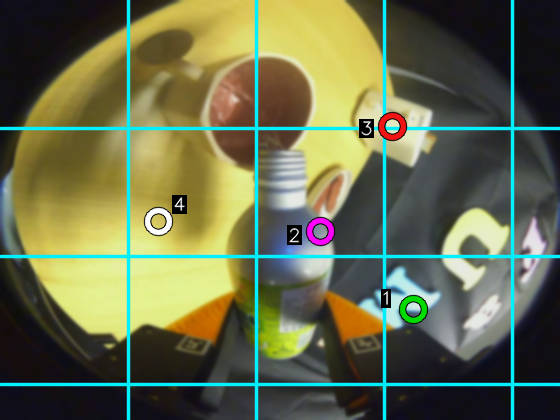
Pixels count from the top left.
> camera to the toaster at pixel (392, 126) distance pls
Depth: 30.2 centimeters.
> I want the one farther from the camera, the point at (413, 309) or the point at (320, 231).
Probably the point at (413, 309).
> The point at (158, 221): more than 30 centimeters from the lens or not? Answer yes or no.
no
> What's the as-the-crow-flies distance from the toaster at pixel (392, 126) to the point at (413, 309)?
About 76.4 centimeters apart.
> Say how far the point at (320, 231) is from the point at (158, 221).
Somewhere around 21.7 centimeters.
